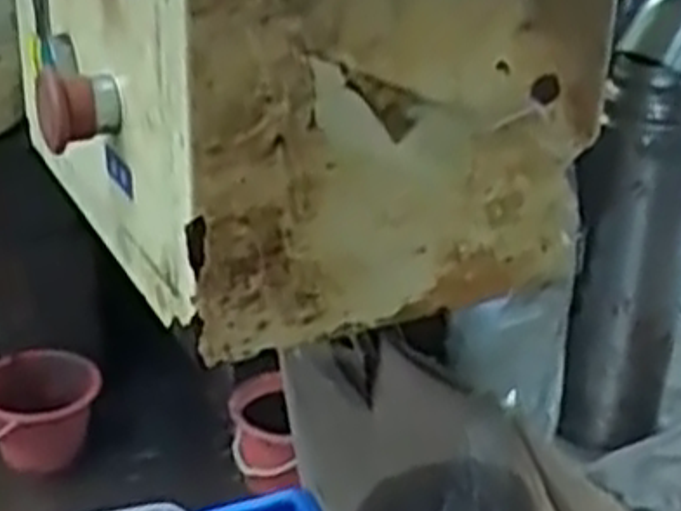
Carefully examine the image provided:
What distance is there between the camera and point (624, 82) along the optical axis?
0.62 metres

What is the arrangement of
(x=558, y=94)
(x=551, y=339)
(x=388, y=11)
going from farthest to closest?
1. (x=551, y=339)
2. (x=558, y=94)
3. (x=388, y=11)

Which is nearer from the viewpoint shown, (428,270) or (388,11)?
(388,11)

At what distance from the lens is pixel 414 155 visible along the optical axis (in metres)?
0.49

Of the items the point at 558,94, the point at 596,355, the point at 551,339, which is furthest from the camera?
the point at 596,355

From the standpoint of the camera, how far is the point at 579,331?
0.67 meters

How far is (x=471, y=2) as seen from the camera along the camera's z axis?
47.8 cm

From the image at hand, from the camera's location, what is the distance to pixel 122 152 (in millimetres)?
524

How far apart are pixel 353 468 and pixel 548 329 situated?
214 mm

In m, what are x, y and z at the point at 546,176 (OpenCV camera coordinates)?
(0.095, -0.036, 0.536)

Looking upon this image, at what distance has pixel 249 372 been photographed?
2049 millimetres

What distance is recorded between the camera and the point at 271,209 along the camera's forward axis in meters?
0.47

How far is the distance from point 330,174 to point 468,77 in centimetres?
7.3

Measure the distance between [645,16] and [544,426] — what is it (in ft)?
0.76

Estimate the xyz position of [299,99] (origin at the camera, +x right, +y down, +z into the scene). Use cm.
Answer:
(-1.6, -6.1, 45.7)

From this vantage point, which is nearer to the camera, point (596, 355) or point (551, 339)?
point (551, 339)

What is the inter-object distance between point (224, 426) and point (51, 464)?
32.1 cm

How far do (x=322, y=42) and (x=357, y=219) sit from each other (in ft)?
0.26

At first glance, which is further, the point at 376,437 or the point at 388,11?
the point at 376,437

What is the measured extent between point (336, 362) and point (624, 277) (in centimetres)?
17.6

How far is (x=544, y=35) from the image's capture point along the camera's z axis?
0.50 metres

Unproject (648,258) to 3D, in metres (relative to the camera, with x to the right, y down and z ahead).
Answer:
(0.168, 0.001, 0.637)

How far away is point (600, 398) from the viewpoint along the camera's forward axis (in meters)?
0.67
